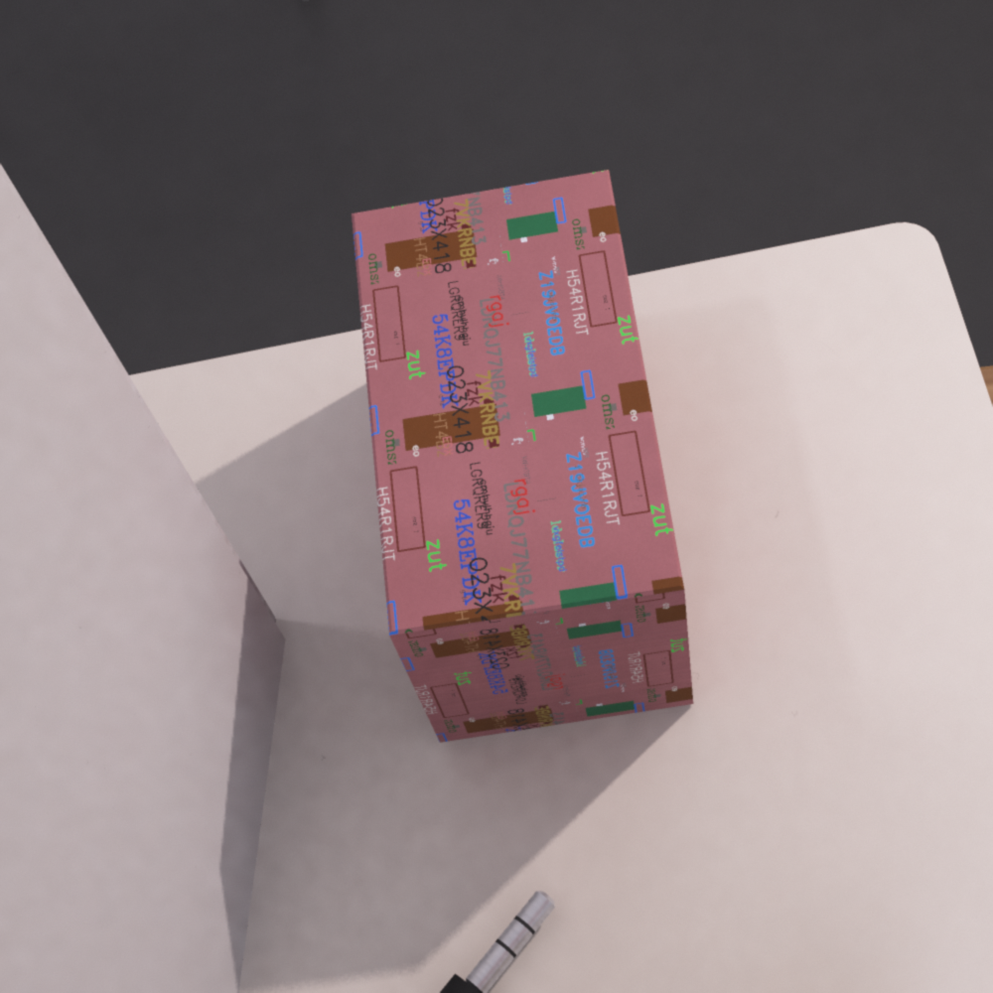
Is the point at (94, 149) further away from the camera than the point at (411, 482)? (Y/N)
Y
Judging from the image, how far is the plug @ (504, 947) from the box @ (517, 461)? Give it in mm.
roughly 123 millimetres
what is distance between the point at (453, 610) and the point at (411, 482)
Give it in mm.
roughly 36 millimetres
Need depth of the point at (453, 610) from the camera. Give it in mm.
roughly 406 millimetres
